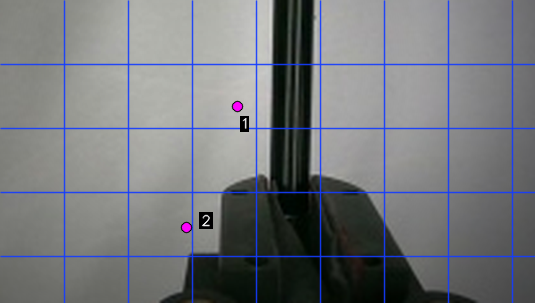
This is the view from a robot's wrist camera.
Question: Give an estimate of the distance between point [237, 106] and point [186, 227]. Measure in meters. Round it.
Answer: The distance is about 0.04 m.

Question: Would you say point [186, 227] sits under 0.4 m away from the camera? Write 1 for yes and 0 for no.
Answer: 1

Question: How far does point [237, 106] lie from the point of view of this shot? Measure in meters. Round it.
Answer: Estimated at 0.15 m.

